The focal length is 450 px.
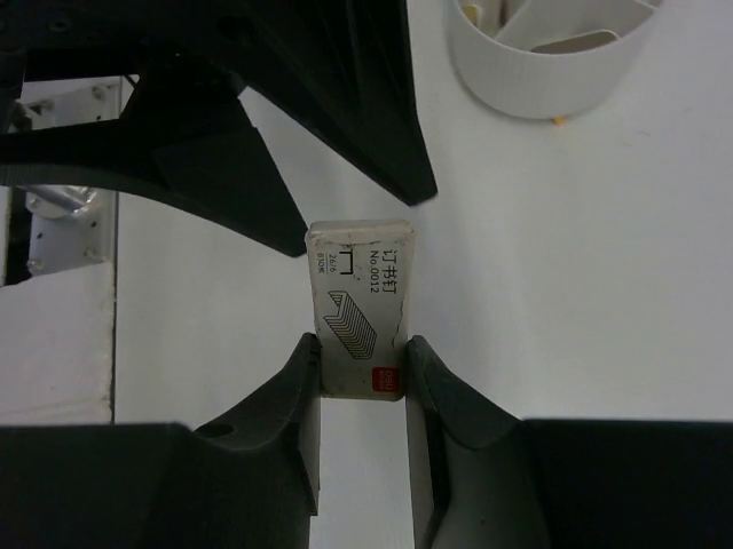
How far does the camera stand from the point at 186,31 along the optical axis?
10.1cm

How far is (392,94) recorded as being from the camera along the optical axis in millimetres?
139

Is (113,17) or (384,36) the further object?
(384,36)

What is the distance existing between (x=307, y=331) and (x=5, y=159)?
0.815 feet

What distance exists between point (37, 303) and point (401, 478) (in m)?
0.374

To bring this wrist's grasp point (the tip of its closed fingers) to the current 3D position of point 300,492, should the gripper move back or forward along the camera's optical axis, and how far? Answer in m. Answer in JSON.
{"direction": "back", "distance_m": 0.067}

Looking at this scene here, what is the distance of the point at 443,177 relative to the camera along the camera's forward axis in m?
0.379

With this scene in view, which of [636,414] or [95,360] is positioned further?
[95,360]

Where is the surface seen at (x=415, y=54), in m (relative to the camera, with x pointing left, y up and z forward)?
(-0.040, 0.207, 0.415)

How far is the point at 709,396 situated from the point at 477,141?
0.834ft

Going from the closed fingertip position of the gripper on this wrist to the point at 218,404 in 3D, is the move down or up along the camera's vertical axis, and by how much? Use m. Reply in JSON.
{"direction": "down", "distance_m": 0.081}

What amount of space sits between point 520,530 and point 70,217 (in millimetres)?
506

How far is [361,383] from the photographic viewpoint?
134 mm

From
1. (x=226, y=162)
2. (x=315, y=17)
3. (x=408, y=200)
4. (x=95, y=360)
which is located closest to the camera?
(x=315, y=17)

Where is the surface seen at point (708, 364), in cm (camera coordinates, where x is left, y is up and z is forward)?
(-23.2, -6.0, 30.8)

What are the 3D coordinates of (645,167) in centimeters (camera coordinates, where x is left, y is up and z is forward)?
(-21.3, 8.6, 34.8)

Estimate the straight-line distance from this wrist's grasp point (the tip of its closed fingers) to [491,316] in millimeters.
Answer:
216

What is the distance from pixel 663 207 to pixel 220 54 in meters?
0.346

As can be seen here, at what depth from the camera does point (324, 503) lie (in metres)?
0.333

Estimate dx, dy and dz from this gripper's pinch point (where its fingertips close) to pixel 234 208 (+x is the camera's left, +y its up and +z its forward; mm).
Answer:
(56, 52, 39)

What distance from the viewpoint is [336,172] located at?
15.76 inches

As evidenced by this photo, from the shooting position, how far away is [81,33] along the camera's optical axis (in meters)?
0.124

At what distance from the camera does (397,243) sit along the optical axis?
0.397ft

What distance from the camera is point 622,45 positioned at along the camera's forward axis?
0.905 feet

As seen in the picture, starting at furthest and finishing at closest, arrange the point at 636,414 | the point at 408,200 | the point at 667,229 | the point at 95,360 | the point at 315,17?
the point at 95,360
the point at 667,229
the point at 636,414
the point at 408,200
the point at 315,17

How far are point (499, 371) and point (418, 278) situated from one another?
9.4 centimetres
